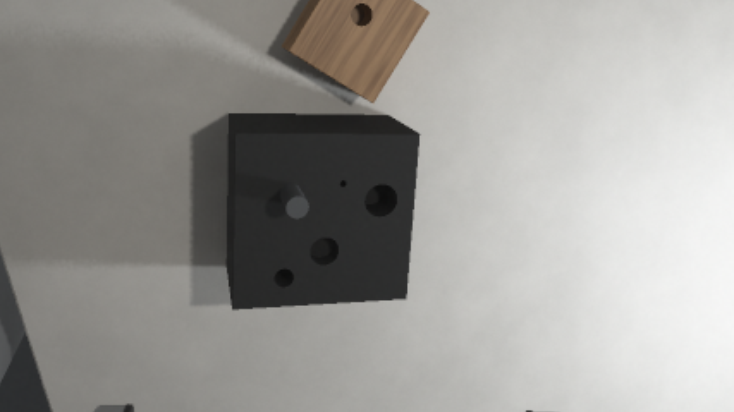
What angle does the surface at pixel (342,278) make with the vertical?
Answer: Roughly 90°
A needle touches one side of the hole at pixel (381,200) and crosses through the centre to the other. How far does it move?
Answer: Roughly 0.023 meters
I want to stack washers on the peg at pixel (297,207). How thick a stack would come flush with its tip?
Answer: Roughly 0.028 meters
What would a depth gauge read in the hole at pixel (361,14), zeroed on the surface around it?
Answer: Roughly 0.022 meters
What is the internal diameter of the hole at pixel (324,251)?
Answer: Roughly 0.020 meters
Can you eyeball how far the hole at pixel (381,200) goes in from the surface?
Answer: Roughly 0.027 meters
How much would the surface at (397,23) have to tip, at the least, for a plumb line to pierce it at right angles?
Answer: Roughly 0°
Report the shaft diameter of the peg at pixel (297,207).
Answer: Roughly 0.014 meters
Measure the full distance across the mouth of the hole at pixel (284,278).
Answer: Roughly 0.013 meters
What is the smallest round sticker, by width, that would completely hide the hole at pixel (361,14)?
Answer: Roughly 0.015 meters
